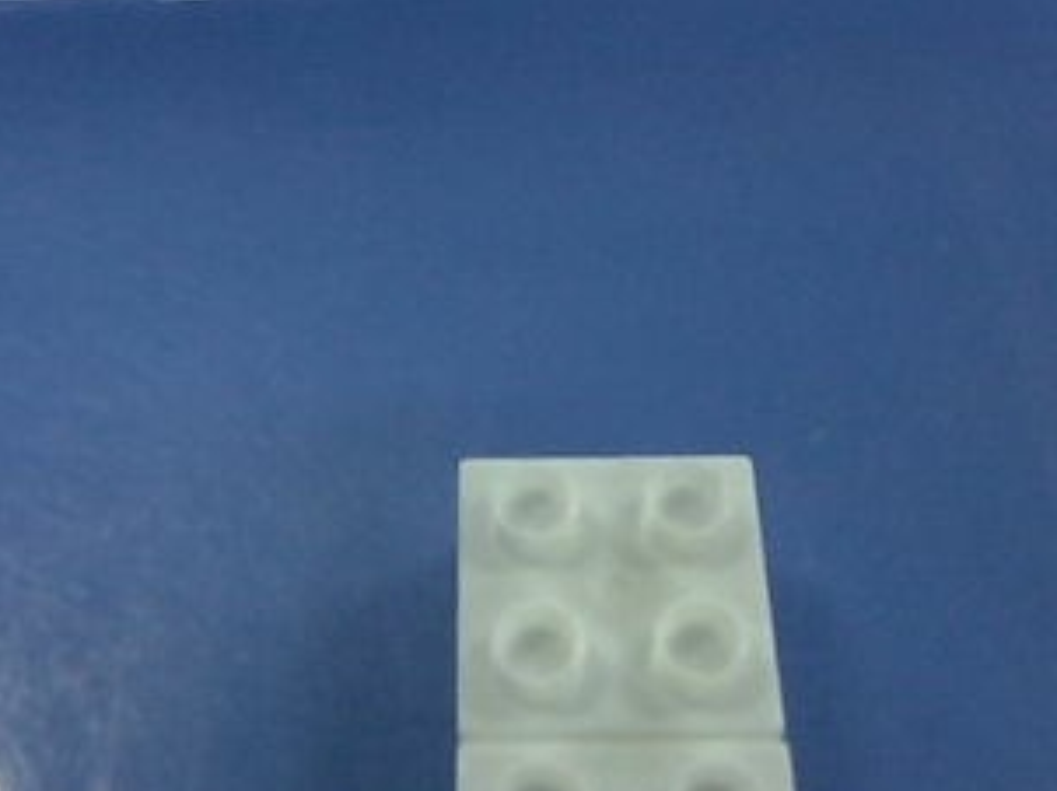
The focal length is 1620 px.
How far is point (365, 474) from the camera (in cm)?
19.7
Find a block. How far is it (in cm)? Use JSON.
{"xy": [614, 572], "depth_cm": 16.5}
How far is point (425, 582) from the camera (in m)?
0.188
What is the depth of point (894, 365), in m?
0.206
